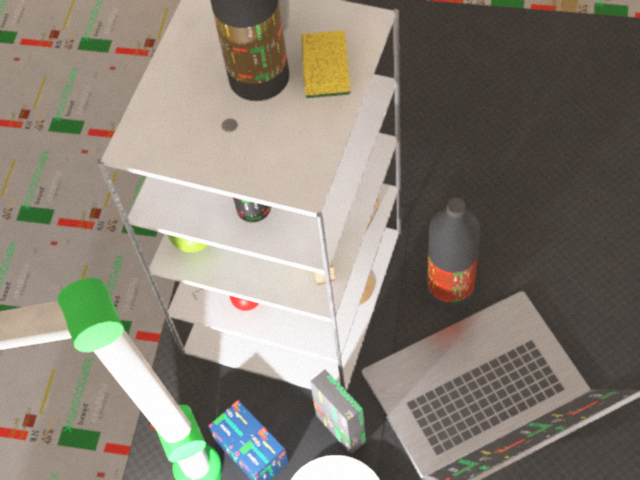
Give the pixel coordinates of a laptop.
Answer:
[485,392]

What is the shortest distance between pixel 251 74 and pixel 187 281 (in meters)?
0.42

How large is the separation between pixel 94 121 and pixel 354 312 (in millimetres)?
1558

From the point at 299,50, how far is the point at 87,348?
0.53 metres

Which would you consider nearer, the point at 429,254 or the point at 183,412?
the point at 183,412

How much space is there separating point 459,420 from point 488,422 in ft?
0.17

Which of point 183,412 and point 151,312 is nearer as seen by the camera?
point 183,412

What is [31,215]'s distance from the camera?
304.8cm

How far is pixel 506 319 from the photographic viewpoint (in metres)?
2.04

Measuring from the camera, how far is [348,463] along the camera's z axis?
6.235 ft

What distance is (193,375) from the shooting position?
80.54 inches

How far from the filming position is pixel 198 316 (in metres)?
1.92

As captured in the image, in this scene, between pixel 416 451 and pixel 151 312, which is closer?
pixel 416 451

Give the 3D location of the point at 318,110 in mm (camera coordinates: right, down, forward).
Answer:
(-2, -181, 1527)

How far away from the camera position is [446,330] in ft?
6.69

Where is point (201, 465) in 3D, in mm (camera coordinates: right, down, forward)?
(-203, 386, 1871)

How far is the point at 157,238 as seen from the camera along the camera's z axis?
2.98m

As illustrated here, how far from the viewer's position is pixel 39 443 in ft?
8.88

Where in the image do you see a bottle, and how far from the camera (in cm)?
[452,256], 189.0 cm
